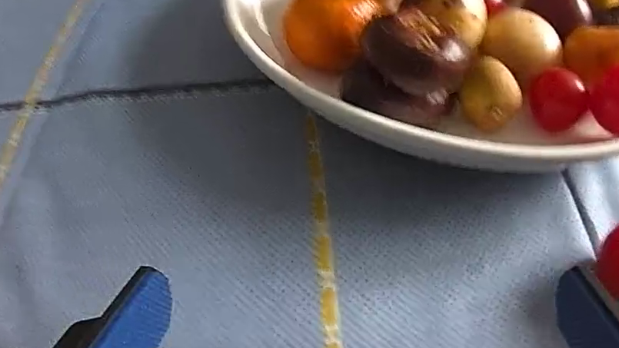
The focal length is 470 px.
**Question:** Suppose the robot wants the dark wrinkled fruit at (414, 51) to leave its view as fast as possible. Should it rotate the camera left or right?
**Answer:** left

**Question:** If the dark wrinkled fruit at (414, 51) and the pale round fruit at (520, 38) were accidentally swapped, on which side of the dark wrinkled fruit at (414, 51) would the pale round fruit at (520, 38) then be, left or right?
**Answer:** left

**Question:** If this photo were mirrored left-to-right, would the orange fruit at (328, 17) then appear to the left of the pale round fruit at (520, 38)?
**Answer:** no

